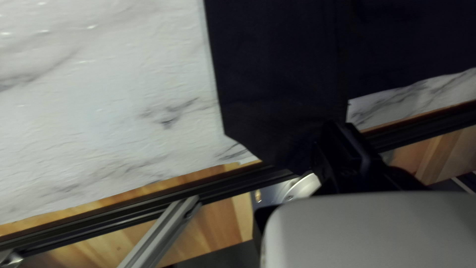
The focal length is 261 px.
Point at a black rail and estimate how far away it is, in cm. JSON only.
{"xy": [223, 186], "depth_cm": 27.8}
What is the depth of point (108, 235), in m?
0.310
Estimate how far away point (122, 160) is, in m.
0.239
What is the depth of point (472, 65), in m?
0.260
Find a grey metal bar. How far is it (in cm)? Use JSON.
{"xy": [164, 233], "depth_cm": 24.5}
